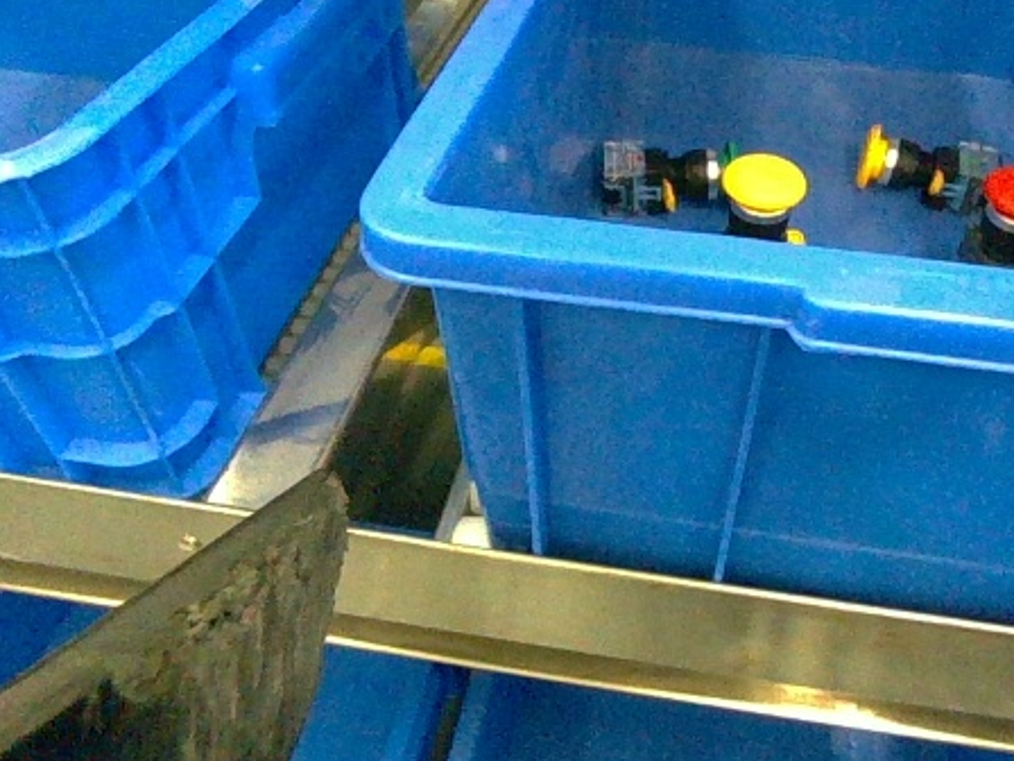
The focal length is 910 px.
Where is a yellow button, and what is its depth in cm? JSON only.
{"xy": [761, 182], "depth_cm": 43.1}
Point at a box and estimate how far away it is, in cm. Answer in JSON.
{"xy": [863, 417], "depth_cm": 25.2}
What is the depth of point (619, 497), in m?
0.30
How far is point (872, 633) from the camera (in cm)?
31.2
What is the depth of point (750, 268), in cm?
21.6
